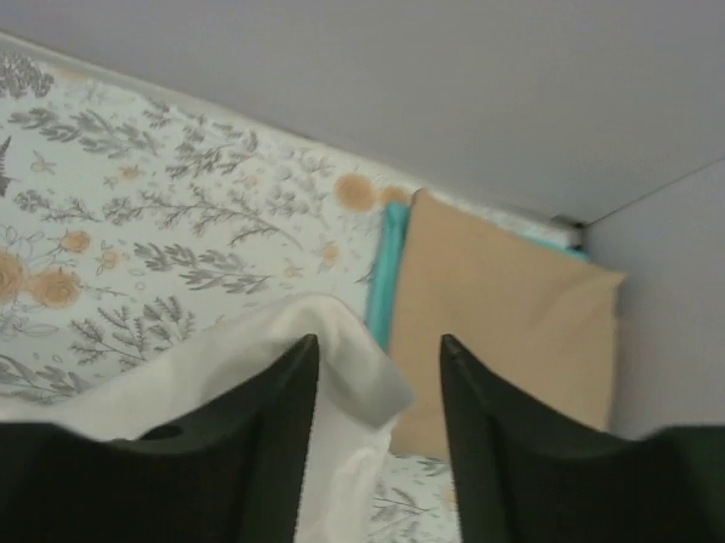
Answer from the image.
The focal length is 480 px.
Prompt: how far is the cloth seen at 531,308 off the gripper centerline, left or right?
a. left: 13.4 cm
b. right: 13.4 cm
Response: b

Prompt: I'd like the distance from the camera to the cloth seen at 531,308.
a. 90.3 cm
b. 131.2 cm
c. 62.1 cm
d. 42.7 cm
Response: d

